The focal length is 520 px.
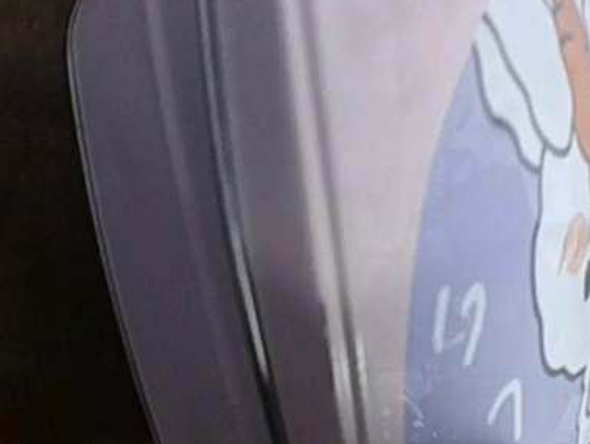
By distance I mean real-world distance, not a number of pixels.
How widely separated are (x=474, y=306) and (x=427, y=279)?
1.4cm

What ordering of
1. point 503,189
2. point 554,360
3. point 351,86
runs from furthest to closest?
point 554,360, point 503,189, point 351,86

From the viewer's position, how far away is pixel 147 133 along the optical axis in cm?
7.1

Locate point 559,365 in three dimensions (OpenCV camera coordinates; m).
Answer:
(0.057, 0.031, 0.101)

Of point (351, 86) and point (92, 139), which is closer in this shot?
point (351, 86)

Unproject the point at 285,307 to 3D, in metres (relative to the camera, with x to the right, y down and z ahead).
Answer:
(-0.001, 0.010, 0.059)

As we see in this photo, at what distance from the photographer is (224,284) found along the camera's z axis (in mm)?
64

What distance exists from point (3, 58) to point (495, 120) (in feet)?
0.31

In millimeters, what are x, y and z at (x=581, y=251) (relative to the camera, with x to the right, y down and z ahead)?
(64, 7, 106)

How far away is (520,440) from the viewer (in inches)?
3.60

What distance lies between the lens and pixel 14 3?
0.301ft

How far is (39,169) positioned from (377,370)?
78mm

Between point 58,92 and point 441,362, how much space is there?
0.293ft

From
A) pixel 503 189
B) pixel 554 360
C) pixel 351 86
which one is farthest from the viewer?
pixel 554 360

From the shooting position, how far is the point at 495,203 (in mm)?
77

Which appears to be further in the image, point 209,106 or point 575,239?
point 575,239

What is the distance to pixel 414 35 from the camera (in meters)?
0.06

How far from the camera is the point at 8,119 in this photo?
0.308 ft

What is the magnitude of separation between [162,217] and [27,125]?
0.05 meters

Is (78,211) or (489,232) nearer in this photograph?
(489,232)

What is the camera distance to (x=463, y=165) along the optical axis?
71mm

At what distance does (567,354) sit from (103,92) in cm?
10.8

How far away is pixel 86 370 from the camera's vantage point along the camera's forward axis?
0.350 feet
